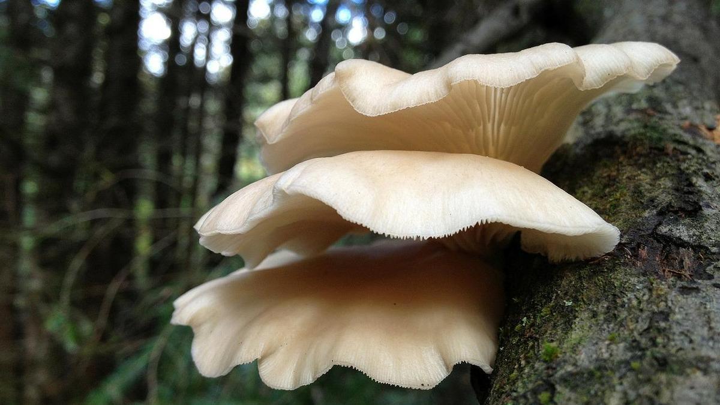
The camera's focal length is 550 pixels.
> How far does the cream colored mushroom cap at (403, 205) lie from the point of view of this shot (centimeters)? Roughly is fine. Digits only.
12
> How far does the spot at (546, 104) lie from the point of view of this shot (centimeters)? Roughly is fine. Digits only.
15
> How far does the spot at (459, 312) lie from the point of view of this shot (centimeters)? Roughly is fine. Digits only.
14
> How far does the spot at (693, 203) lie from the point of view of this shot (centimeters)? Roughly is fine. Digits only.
14
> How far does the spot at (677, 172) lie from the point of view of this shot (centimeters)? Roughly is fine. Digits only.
15
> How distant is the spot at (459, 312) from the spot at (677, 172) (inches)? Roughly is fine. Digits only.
3
